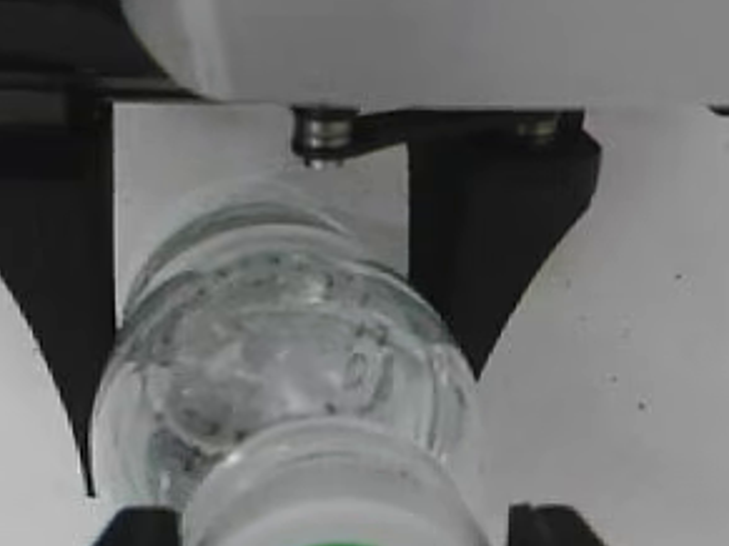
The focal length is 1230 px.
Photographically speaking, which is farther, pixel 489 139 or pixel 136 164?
pixel 136 164

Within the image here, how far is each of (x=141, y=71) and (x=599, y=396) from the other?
0.505 feet

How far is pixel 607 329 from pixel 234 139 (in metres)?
0.099

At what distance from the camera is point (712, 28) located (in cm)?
12.0

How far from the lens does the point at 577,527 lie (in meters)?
0.112

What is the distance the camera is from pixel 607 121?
0.291 meters

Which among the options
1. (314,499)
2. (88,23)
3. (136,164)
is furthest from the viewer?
(136,164)

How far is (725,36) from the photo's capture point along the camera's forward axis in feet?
0.397

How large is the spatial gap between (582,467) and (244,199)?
10.5cm

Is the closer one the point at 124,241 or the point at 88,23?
the point at 88,23

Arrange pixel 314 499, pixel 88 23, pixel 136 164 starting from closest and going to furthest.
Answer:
pixel 314 499 → pixel 88 23 → pixel 136 164

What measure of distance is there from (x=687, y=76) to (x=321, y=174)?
0.165 m

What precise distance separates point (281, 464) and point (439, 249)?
0.347 feet

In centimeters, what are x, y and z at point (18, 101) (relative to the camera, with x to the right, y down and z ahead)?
(-5.3, -2.6, 19.2)

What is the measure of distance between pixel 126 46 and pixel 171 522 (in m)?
0.092

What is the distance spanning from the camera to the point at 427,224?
22.4 centimetres

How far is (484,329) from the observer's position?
0.214 m

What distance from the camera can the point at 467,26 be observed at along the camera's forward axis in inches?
4.56

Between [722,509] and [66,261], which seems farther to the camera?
[722,509]

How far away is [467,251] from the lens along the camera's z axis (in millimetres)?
204

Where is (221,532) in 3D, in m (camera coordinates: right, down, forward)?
(-0.013, 0.023, 0.109)

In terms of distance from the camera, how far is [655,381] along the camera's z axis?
298 mm

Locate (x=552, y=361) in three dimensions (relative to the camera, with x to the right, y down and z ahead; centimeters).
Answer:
(4.5, 2.1, 29.4)
